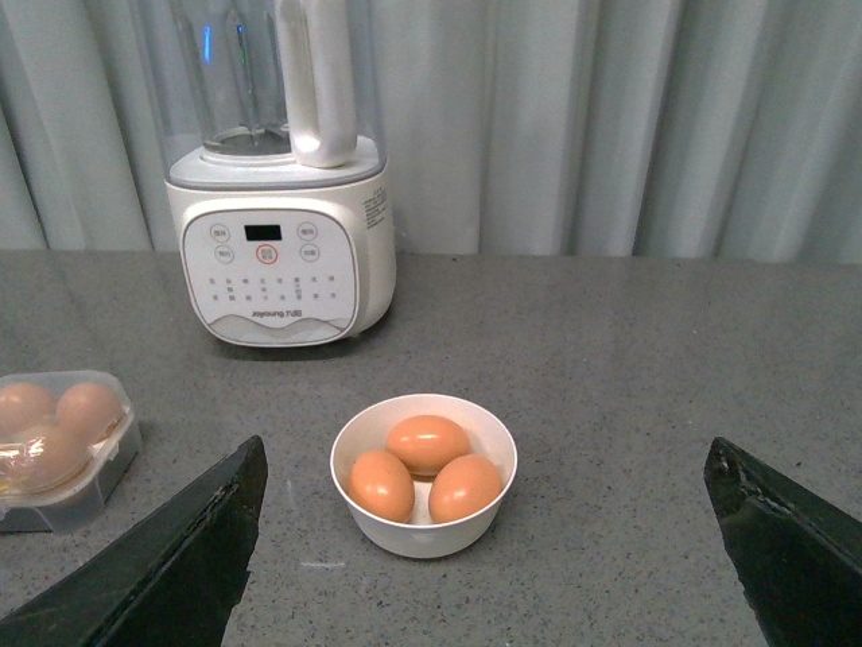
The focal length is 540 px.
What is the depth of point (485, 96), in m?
0.666
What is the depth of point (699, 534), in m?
0.344
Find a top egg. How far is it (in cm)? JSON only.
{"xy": [426, 441], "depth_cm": 36.4}
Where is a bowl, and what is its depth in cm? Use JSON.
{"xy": [420, 538], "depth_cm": 30.6}
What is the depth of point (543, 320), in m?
0.581
